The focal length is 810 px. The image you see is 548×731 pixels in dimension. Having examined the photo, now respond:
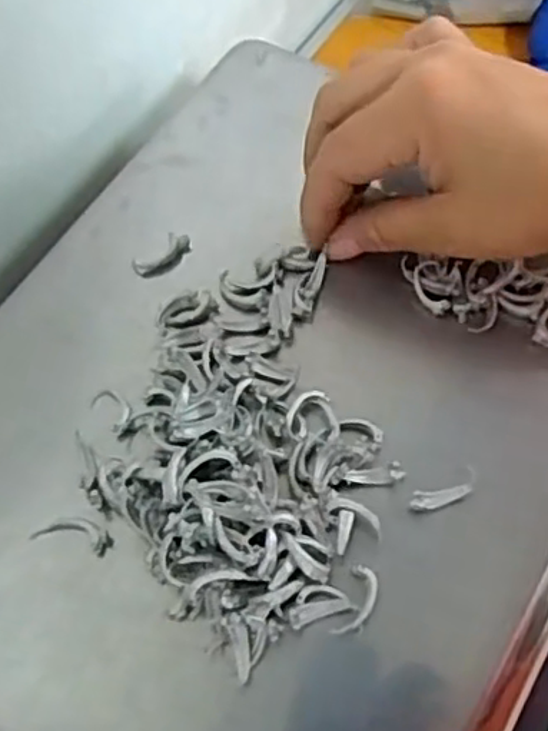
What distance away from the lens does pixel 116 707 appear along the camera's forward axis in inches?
9.61

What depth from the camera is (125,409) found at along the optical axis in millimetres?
288

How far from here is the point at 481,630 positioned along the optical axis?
25.5 centimetres

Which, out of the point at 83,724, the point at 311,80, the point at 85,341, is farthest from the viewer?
the point at 311,80

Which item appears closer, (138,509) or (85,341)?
(138,509)

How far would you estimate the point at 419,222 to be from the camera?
10.81 inches

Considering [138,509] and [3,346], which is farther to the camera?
[3,346]

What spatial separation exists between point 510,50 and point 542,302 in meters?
0.303

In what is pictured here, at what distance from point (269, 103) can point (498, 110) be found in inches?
5.30

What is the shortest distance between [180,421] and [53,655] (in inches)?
3.26

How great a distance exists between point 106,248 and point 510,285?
159 millimetres

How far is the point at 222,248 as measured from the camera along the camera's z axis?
320 mm

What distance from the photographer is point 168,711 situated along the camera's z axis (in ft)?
0.799

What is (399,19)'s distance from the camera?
1.712ft

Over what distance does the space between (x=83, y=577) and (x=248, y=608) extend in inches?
2.25

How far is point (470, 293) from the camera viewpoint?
301 mm

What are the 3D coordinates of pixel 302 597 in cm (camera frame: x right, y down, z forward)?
(0.9, 7.2, 25.2)

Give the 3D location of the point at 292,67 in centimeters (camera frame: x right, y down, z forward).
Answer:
(0.8, -13.3, 36.2)

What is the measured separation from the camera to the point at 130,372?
0.966 ft

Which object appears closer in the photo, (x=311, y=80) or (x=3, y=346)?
(x=3, y=346)

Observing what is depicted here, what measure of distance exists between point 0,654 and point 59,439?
7.3cm

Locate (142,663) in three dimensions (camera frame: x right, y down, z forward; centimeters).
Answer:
(-4.1, 9.2, 25.0)

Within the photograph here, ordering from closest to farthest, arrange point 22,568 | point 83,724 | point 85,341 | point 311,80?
point 83,724
point 22,568
point 85,341
point 311,80
